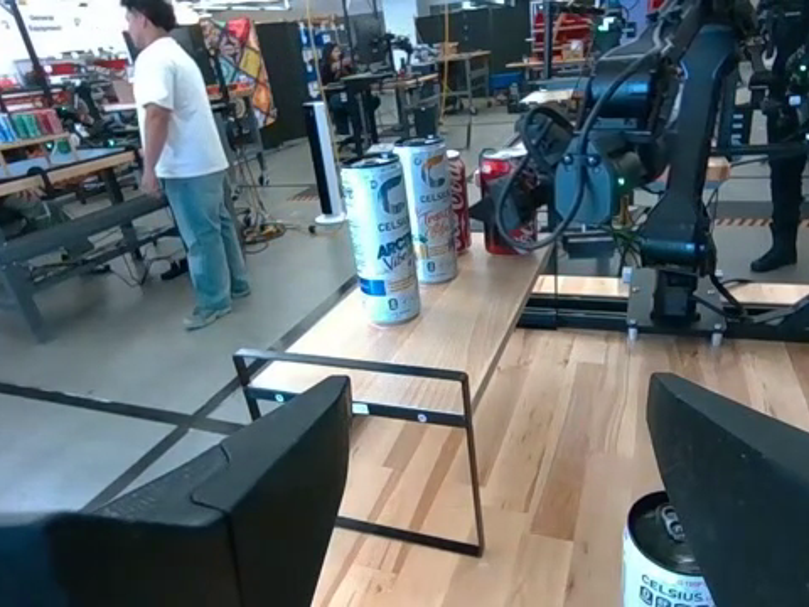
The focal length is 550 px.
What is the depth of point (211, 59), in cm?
404.5
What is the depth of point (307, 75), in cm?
449.4
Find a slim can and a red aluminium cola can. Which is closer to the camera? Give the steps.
Slim can: pixel (371, 176), depth ≈ 47.4 cm
Red aluminium cola can: pixel (457, 171), depth ≈ 59.5 cm
Comparison: 47.4 < 59.5
Closer: slim can
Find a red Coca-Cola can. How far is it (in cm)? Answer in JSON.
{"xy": [499, 161], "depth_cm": 58.4}
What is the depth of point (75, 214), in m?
3.330
